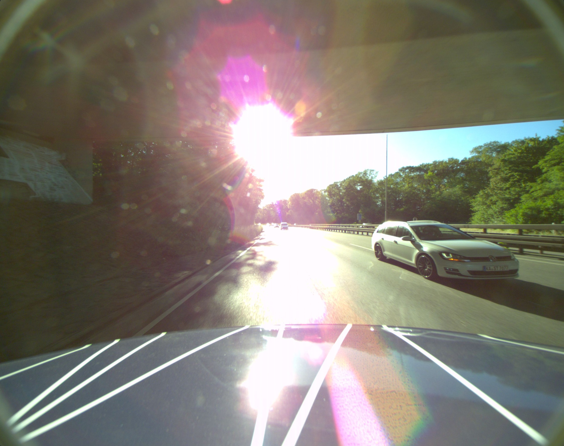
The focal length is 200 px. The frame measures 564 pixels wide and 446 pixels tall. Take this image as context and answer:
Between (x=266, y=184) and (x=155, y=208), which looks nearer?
(x=155, y=208)

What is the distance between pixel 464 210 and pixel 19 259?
8158cm

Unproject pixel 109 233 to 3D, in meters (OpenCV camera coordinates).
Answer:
(-7.93, 0.40, 9.06)

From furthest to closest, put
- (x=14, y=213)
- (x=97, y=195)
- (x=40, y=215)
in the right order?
(x=97, y=195)
(x=40, y=215)
(x=14, y=213)

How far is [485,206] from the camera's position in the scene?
36.9 m

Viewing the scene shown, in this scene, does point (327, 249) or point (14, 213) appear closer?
point (14, 213)

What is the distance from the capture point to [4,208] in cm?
682

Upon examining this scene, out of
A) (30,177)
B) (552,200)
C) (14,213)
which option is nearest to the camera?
(14,213)

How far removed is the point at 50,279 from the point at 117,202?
395 inches

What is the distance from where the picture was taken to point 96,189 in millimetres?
12282

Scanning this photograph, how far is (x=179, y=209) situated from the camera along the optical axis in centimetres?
1658

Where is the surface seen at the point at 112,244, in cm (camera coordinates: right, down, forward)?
(-729, 82, 847)

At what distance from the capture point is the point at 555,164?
84.5 feet

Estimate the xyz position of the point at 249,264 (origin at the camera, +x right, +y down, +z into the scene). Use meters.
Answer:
(-1.42, 1.66, 8.34)

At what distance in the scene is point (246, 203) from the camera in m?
41.3

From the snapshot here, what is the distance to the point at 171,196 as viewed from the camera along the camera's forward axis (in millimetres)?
14358

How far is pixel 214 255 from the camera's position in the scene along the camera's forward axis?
417 inches

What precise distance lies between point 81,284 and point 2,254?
6.38ft

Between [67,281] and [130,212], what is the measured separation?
25.0 ft

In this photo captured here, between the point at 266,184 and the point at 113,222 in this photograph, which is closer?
the point at 113,222

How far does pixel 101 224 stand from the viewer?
30.9 feet

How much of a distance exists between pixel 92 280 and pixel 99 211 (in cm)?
637

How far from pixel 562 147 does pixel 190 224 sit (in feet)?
151
